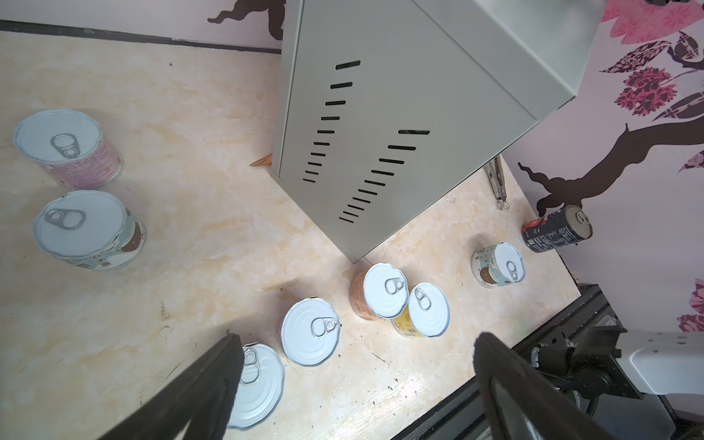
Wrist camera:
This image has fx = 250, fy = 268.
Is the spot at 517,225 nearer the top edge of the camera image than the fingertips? Yes.
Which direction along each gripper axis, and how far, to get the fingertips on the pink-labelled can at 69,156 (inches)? Shift 13.1 inches to the left, 0.4 inches up and 8.9 inches forward.
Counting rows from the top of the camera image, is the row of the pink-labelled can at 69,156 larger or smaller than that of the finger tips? The row number is smaller for the pink-labelled can at 69,156.
